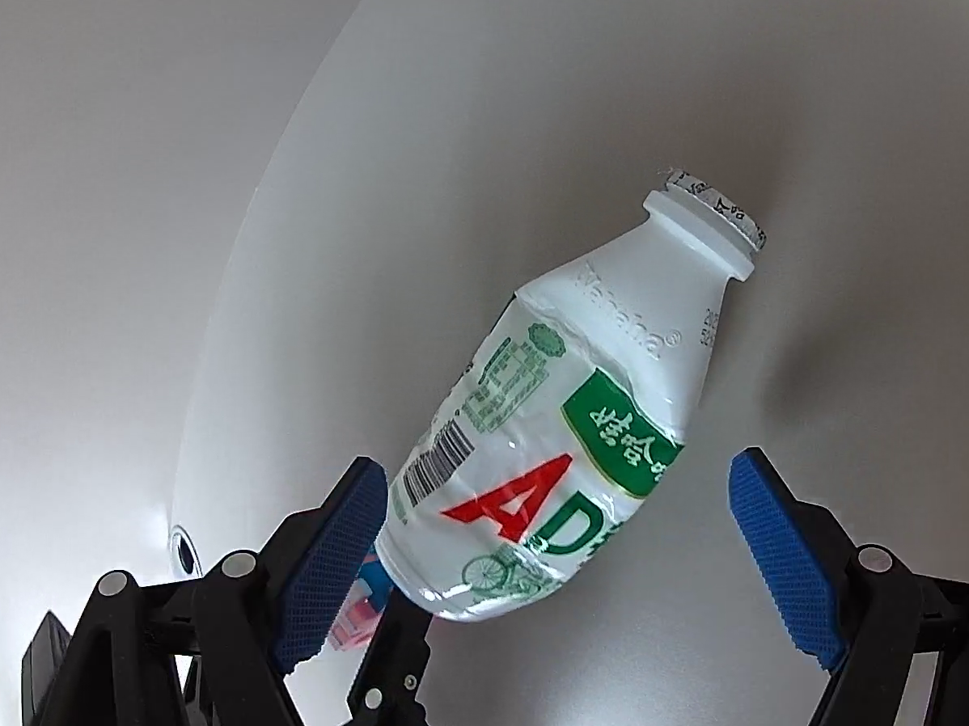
Length of the straight line joining the grey table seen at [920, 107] and the white plastic drink bottle seen at [557, 416]? 14.9 centimetres
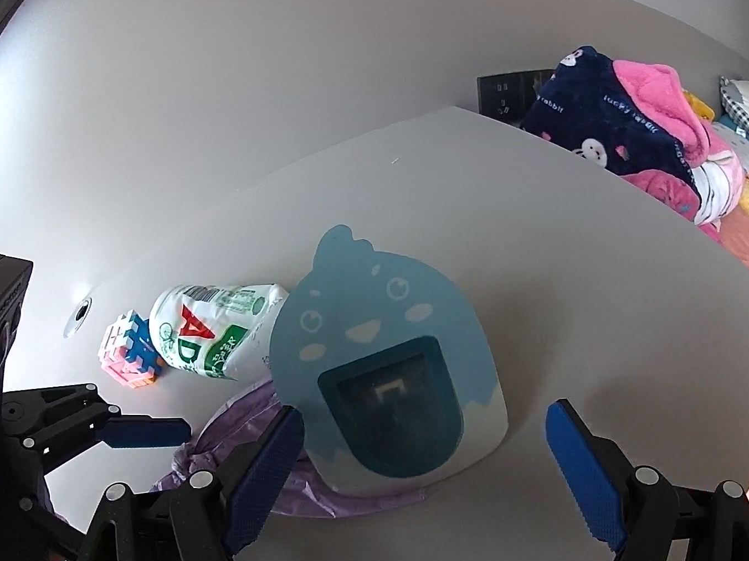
Length of the straight line joining the wall socket panel seen at [502, 94] and the blue bird-shaped desktop bin seen at [386, 365]? 48.6 centimetres
